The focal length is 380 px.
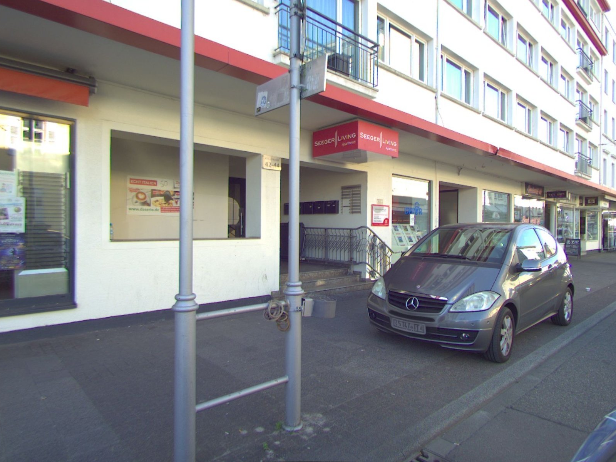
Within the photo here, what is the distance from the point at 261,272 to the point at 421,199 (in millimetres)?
6278

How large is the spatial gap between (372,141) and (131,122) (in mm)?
4009

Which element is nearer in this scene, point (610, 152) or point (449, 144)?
point (449, 144)

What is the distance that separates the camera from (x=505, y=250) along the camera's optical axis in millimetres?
4828

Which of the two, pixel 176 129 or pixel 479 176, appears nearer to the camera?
pixel 176 129

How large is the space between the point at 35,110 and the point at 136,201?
2864 millimetres

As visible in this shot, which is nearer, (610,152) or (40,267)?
(40,267)

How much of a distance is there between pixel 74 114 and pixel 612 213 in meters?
37.0

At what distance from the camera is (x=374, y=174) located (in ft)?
30.1

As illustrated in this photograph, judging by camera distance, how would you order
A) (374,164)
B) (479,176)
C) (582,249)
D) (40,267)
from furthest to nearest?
(582,249), (479,176), (374,164), (40,267)

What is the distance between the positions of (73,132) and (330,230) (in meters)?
6.25

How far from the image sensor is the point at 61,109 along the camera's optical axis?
490 cm

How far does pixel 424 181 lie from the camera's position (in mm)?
11286

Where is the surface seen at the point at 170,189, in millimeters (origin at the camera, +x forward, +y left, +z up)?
(7916, 2838, 835)

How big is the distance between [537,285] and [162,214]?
21.9 ft

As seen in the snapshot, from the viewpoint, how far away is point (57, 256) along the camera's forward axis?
16.6ft

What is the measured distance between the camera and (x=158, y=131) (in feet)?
18.8

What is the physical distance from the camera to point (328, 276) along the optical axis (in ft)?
28.3

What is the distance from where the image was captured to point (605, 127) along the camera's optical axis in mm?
25198

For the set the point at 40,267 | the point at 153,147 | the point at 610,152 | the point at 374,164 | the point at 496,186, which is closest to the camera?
the point at 40,267

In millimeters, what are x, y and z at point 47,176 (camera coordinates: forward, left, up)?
(4994, 3396, 677)

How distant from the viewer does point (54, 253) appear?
16.5 feet

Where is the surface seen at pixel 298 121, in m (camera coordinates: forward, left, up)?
(2.83, 0.07, 0.78)
